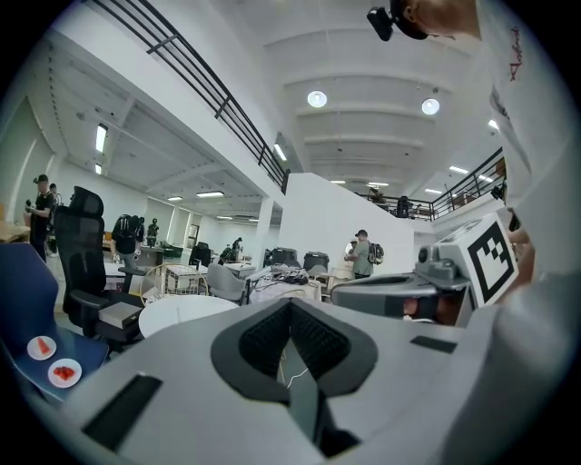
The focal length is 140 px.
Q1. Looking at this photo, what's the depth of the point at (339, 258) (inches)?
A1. Approximately 141.1 inches.

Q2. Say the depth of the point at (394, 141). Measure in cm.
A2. Approximately 436.7 centimeters.

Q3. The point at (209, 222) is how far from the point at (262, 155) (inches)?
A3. Approximately 197.0 inches.

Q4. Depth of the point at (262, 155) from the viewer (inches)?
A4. Approximately 127.4 inches.

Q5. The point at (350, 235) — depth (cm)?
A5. Approximately 365.7 centimeters.

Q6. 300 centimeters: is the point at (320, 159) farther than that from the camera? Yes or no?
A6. Yes.

